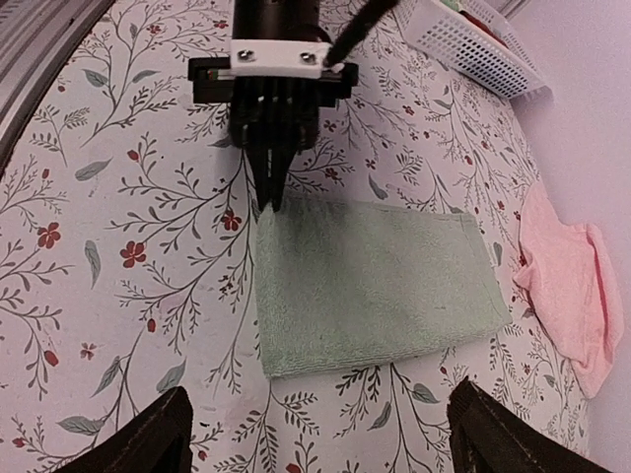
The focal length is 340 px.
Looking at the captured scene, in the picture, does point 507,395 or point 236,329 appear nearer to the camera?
point 236,329

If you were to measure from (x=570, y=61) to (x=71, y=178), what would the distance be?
2.588ft

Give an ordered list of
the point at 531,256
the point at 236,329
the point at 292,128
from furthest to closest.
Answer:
the point at 531,256 → the point at 236,329 → the point at 292,128

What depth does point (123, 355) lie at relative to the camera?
0.171 meters

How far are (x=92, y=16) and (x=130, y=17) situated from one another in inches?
1.77

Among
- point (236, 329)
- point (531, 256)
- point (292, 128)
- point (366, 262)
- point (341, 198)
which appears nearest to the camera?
point (292, 128)

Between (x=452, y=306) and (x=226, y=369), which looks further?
(x=452, y=306)

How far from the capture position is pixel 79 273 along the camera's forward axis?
0.176 metres

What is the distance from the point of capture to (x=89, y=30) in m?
0.243

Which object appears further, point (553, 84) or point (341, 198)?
point (553, 84)

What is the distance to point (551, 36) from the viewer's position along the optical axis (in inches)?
20.03

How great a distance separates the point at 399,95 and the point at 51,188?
39.1 centimetres

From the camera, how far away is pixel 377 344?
236 millimetres

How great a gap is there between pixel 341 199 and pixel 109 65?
248 mm

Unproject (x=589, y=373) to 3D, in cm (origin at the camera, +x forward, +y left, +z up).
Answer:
(34.0, -38.6, -19.8)

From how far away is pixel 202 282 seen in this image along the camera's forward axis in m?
0.211

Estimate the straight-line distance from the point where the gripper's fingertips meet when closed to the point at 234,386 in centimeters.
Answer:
12.1

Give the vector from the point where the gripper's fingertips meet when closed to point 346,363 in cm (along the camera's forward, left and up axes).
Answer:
(12.7, -1.9, -3.7)

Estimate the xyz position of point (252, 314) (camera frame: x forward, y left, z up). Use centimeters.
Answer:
(21.7, 4.3, -5.3)

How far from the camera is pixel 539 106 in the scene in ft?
1.790

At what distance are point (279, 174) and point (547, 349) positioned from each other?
1.272 feet

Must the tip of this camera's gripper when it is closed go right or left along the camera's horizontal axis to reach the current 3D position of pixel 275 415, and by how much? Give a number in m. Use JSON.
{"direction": "left", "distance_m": 0.028}

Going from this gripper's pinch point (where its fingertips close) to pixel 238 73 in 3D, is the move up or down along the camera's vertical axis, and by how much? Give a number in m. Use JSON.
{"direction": "up", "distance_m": 0.115}

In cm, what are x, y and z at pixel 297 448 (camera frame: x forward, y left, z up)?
(19.0, 1.3, -14.1)

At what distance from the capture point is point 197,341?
0.638ft

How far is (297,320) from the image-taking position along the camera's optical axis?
22.1cm

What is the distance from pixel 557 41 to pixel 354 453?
78.9 cm
